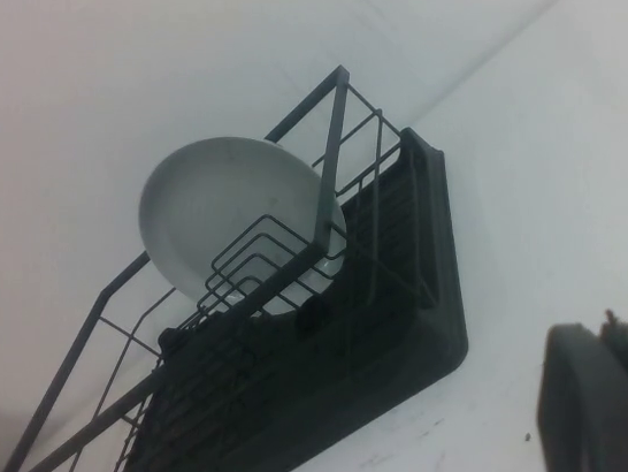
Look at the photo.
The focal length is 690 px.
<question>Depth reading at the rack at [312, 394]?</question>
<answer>485 mm</answer>
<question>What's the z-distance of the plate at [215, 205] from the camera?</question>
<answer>622 mm</answer>
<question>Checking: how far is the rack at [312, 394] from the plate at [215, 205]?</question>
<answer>213 mm</answer>
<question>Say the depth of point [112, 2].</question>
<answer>748 mm</answer>
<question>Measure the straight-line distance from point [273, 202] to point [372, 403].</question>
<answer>216 mm</answer>
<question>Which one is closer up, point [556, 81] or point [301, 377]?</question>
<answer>point [301, 377]</answer>
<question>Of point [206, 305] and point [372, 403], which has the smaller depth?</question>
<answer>point [372, 403]</answer>
